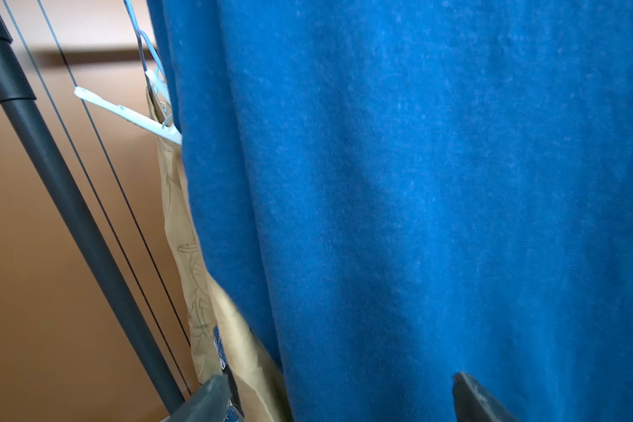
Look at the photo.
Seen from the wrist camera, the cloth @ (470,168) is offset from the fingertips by 5.2 centimeters right.
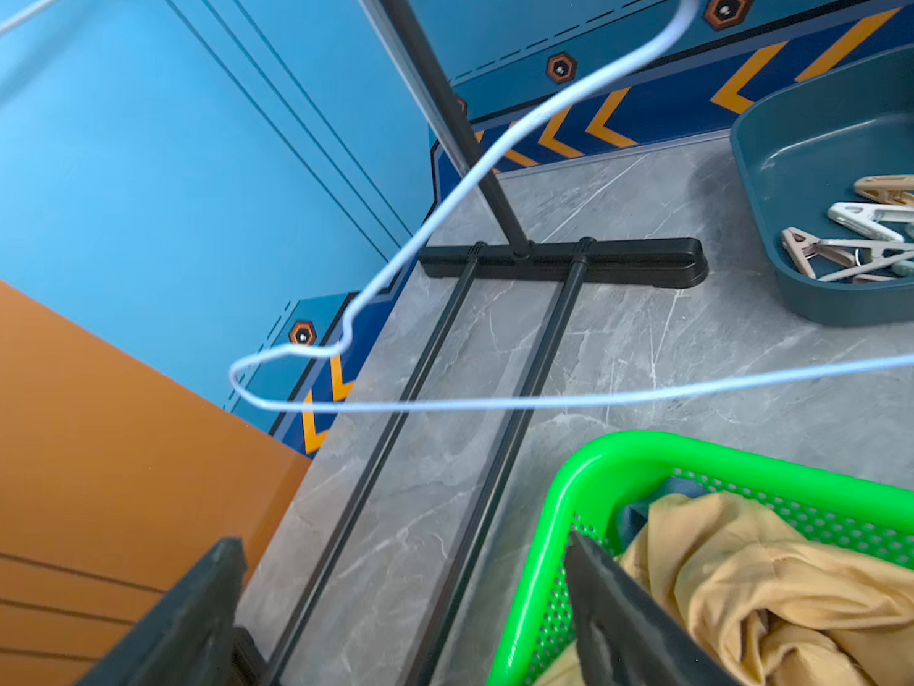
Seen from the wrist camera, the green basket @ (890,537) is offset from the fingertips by 24.6 centimeters right.
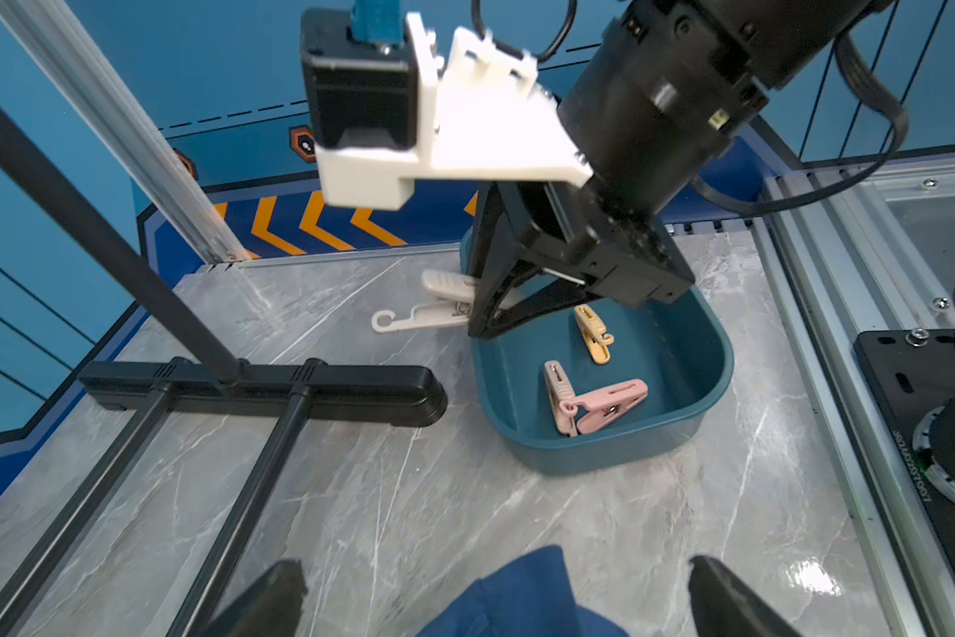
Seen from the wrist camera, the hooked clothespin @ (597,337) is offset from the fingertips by 8.1 centimeters right.
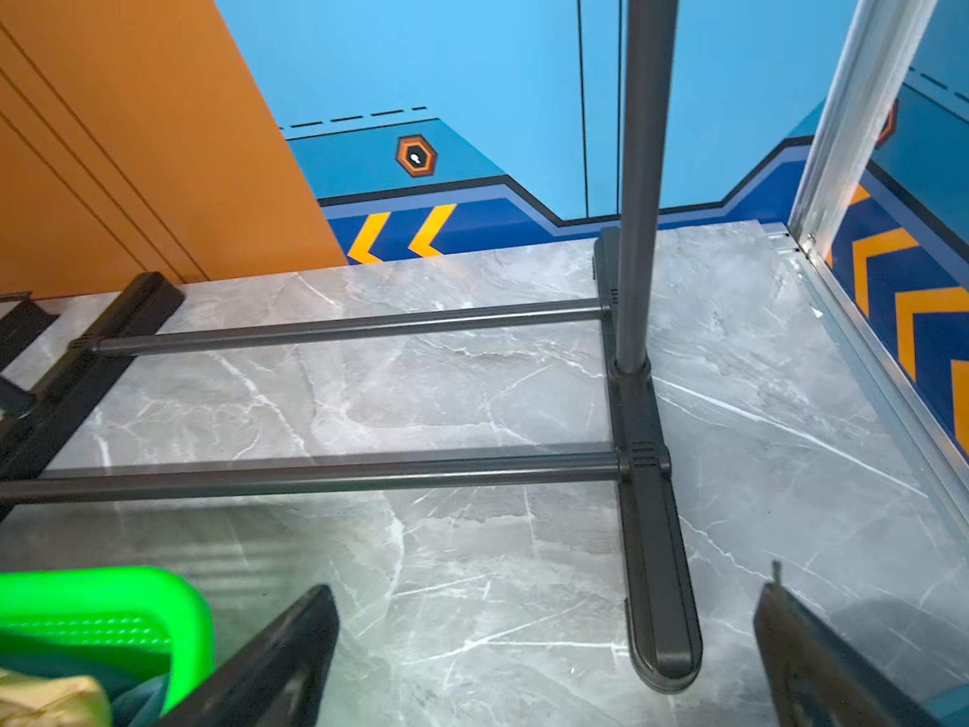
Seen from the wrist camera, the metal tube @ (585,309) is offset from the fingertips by 3.5 centimeters right.
